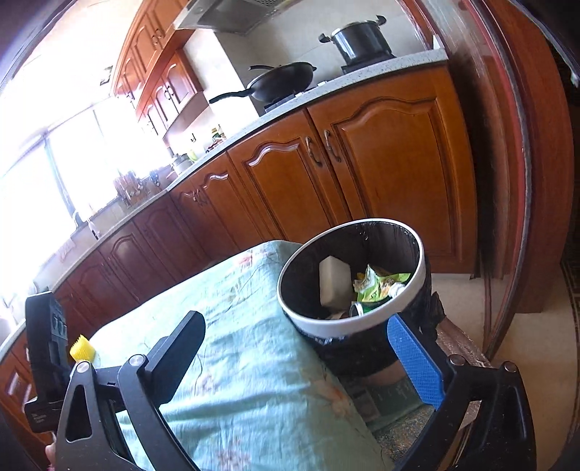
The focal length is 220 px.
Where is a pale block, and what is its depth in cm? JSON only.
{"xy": [334, 281], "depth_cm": 34.3}
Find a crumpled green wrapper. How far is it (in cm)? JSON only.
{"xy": [381, 284], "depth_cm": 25.5}
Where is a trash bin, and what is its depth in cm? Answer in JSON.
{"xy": [366, 328], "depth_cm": 20.4}
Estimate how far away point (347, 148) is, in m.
0.633
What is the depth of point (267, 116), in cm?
67.3
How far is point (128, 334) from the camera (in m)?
0.434
